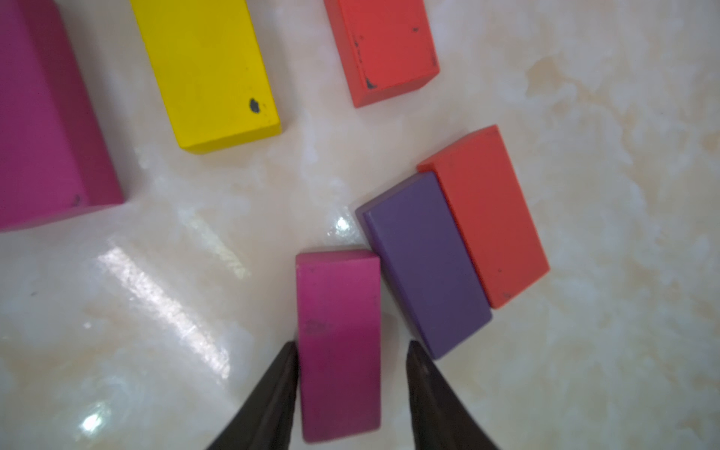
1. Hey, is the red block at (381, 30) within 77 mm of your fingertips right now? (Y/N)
N
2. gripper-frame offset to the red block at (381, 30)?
right by 9 mm, up by 102 mm, forward by 36 mm
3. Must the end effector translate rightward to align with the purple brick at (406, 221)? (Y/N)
Y
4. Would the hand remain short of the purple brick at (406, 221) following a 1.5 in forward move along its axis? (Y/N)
N
